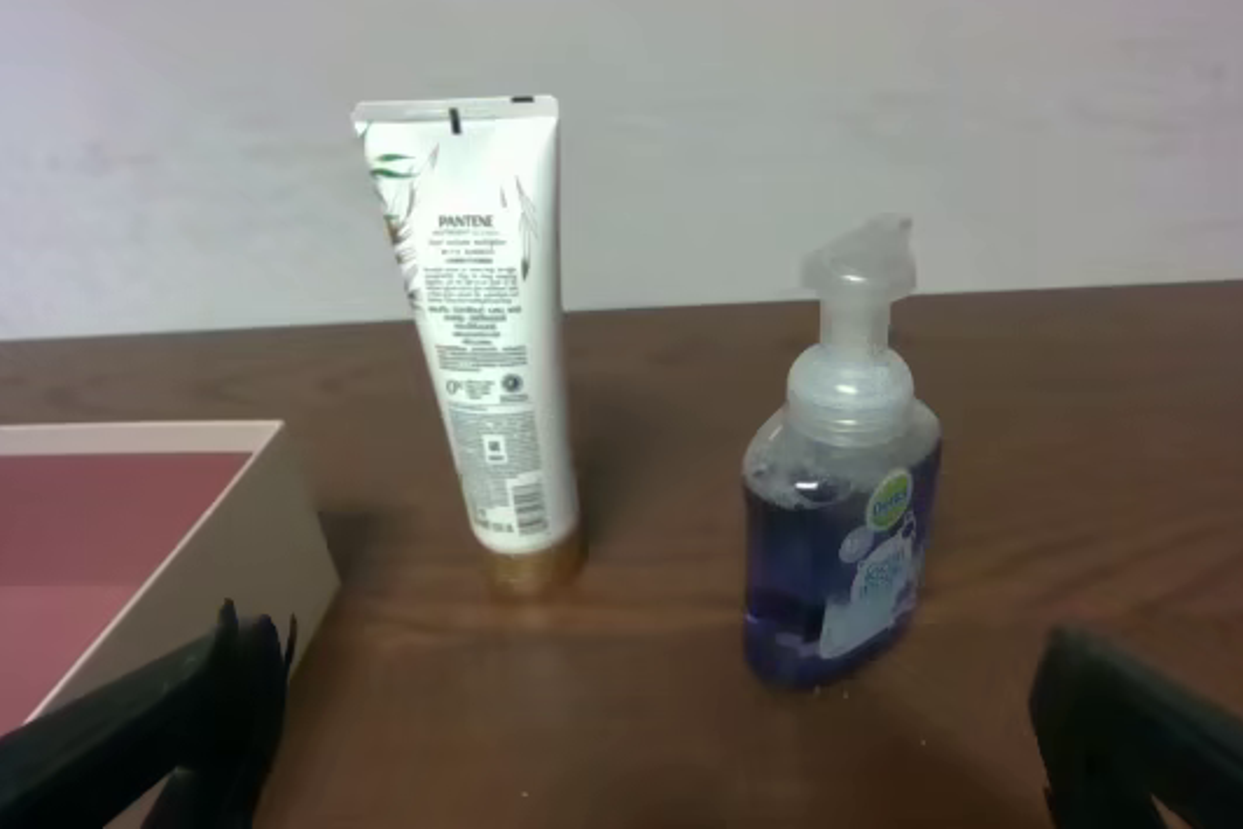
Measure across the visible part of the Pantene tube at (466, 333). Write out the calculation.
Actual size ≈ 17.9 cm
Endpoints: (454, 101), (477, 535)
Size in pixels = √((477 - 454)² + (535 - 101)²) = 435 px
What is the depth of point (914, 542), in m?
0.279
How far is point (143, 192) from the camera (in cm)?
57.2
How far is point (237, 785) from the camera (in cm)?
8.5
